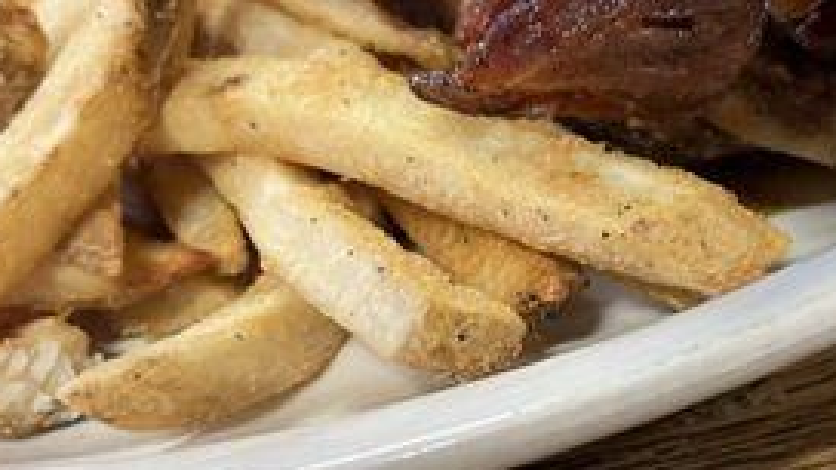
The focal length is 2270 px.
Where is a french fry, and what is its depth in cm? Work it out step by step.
Location: (474, 167)
Edges: (179, 87), (782, 259)
Size in pixels = sqrt((782 - 179)**2 + (259 - 87)**2) = 627 px
Physical size ~ 8.3 cm
Depth = focal length * physical size / size in pixels = 2270 * 8.3 / 627 = 30.0 cm
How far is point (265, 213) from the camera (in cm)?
31.0
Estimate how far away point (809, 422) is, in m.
0.298
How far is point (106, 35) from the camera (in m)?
0.315
